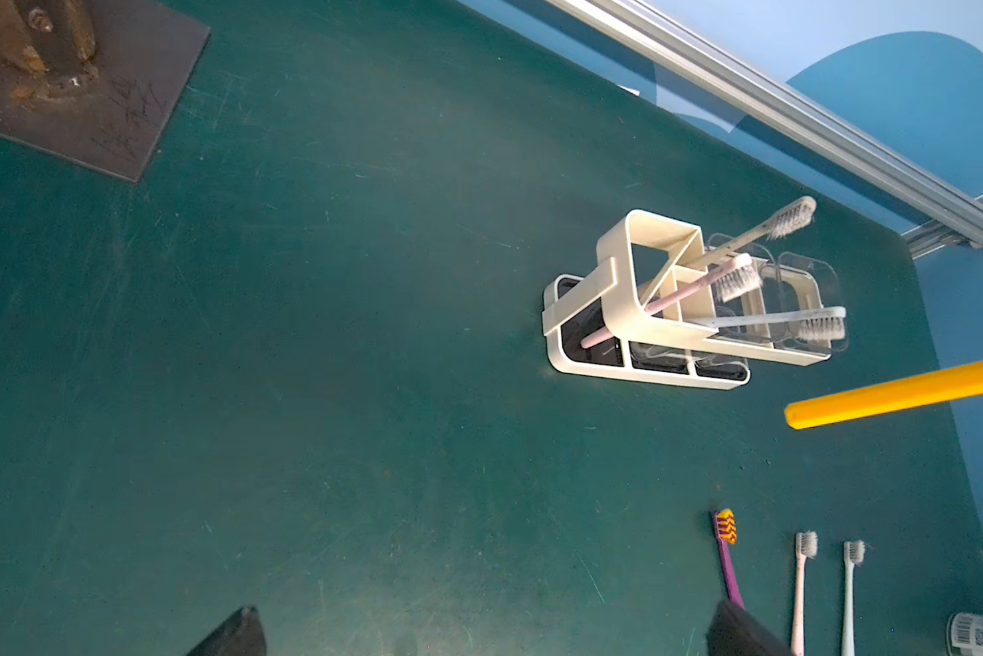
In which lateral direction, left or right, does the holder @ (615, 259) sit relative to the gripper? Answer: right
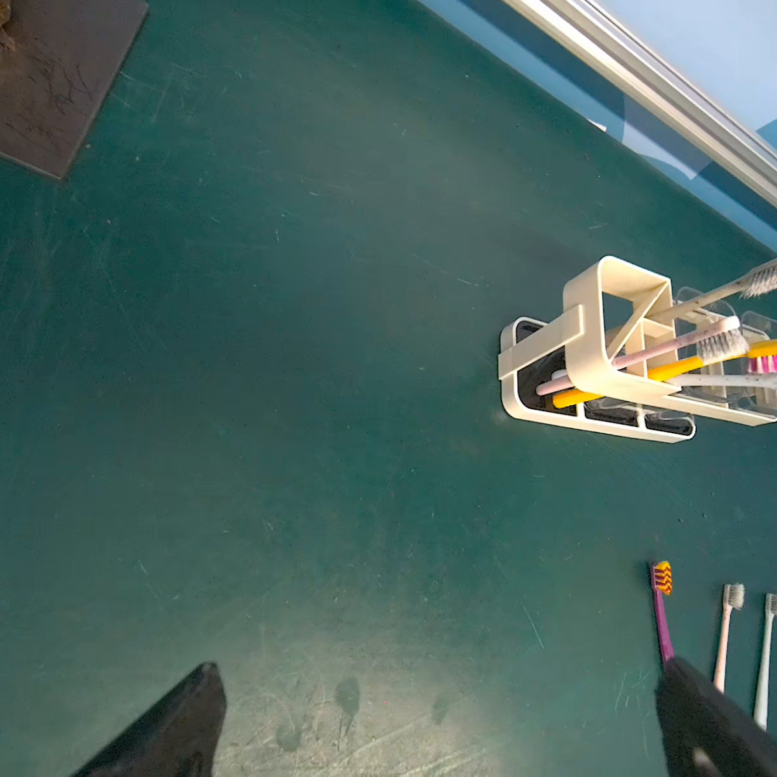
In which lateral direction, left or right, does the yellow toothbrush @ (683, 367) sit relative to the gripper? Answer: right
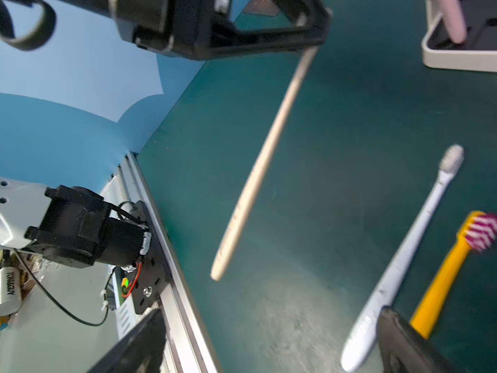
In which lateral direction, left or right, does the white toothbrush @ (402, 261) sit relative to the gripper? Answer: right
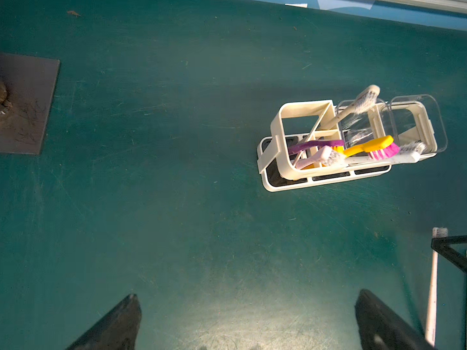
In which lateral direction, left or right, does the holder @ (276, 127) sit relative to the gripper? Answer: right
